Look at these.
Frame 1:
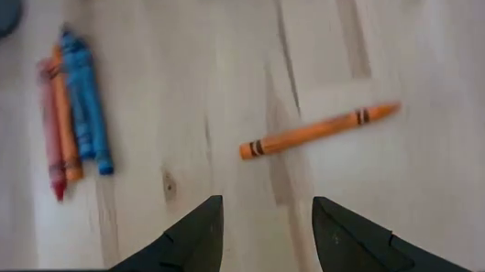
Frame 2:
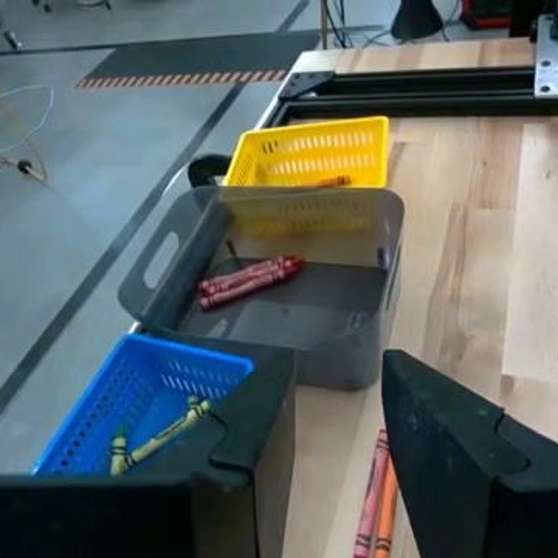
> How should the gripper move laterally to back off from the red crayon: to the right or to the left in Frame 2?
left
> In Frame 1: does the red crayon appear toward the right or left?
left
